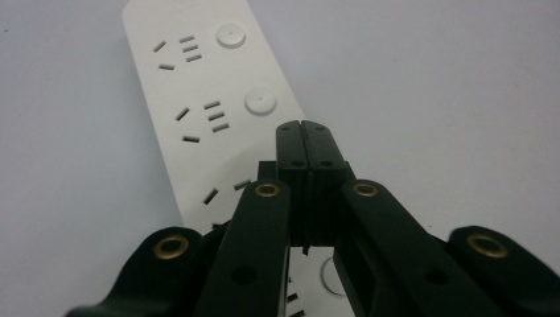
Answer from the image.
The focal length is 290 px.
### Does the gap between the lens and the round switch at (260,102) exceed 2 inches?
Yes

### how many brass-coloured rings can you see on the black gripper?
there are four brass-coloured rings on it.

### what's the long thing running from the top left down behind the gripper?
a white power strip

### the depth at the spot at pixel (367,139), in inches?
6.6 inches

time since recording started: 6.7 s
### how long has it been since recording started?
it's been 6.7 seconds since recording started.

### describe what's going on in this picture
a black gripper with its jaws closed is held over a white power strip with slotted sockets and round buttons. the strip lies at an angle on a plain pale grey surface. nothing else is lying around it.

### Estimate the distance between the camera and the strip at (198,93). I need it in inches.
5.5 inches

